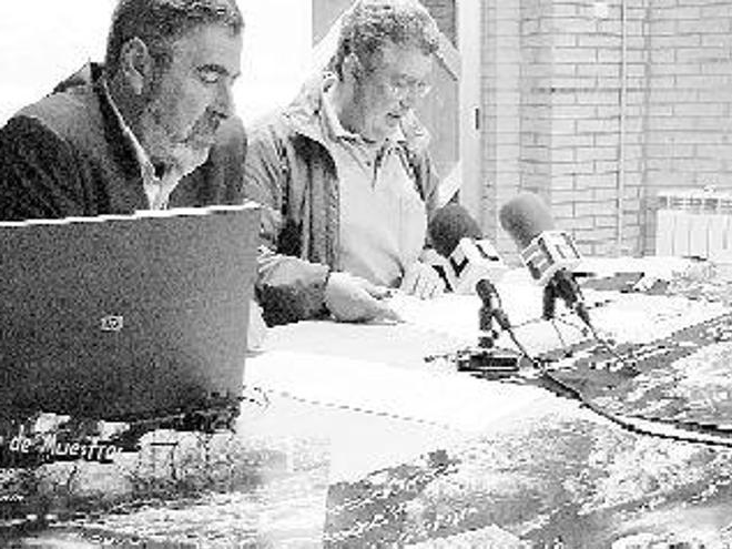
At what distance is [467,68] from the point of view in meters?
5.02

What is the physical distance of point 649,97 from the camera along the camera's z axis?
5.12 meters

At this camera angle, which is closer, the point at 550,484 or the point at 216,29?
the point at 550,484

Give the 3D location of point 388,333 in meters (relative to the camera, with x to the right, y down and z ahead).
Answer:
(0.04, 0.11, 2.18)

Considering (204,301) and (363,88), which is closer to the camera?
(204,301)

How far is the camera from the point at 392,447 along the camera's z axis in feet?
4.78

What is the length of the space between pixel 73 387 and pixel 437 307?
113 centimetres

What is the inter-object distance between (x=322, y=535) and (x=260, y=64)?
330 cm

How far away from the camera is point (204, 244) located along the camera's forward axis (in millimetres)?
1386

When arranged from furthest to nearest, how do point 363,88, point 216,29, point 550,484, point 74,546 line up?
1. point 363,88
2. point 216,29
3. point 550,484
4. point 74,546

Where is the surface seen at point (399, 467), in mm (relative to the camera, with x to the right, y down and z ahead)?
(39, 220, 1368)

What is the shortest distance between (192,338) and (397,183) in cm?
148

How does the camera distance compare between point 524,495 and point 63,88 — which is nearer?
point 524,495

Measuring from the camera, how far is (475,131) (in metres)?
5.08

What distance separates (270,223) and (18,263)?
1.40 metres

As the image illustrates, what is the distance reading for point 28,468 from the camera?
1.15 meters

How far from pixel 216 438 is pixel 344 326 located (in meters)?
0.99

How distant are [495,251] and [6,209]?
802 mm

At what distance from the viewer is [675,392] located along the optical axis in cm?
169

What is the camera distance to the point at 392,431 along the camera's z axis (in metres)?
1.53

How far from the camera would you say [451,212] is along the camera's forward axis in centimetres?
236

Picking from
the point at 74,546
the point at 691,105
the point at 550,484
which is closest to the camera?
the point at 74,546

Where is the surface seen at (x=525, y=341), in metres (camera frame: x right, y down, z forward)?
(0.28, 0.12, 2.07)
